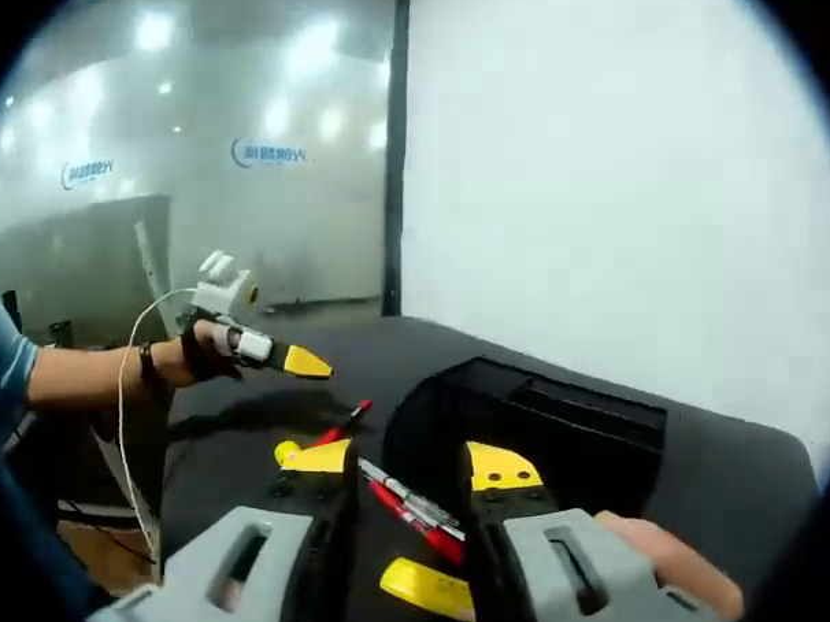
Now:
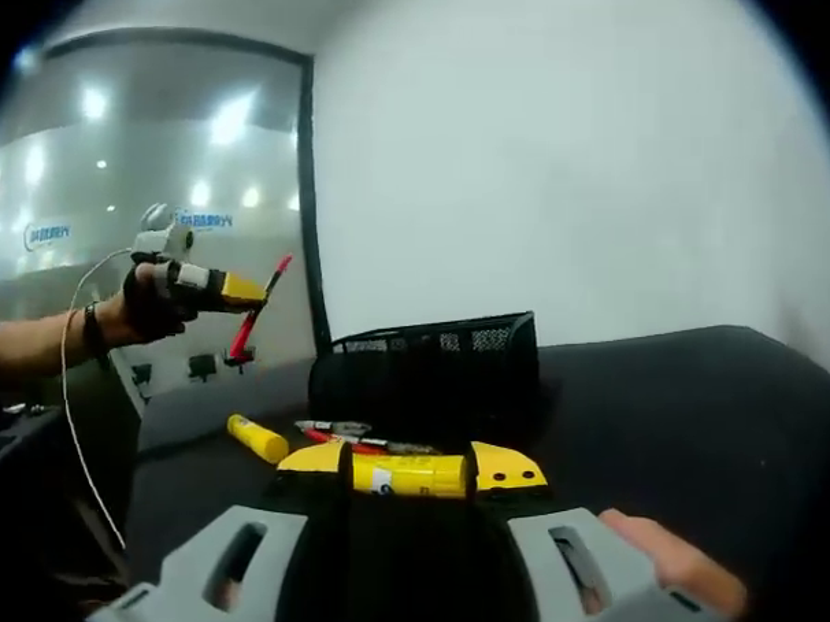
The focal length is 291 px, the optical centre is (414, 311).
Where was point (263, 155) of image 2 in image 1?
[348, 85]
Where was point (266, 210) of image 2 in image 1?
[346, 144]
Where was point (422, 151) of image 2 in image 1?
[544, 115]
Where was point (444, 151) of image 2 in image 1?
[571, 122]
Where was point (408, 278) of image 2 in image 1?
[504, 257]
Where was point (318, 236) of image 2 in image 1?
[404, 181]
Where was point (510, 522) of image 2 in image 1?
on the gripper
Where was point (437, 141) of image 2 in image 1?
[564, 109]
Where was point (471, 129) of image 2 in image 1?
[608, 107]
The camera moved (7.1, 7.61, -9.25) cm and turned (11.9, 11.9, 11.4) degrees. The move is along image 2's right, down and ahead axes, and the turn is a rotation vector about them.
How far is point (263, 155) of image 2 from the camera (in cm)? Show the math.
In image 1: (348, 85)
Lens distortion: too large to triangulate
Depth ≈ 91.8 cm
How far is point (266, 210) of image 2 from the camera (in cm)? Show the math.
In image 1: (346, 144)
Lens distortion: too large to triangulate
Depth ≈ 93.4 cm
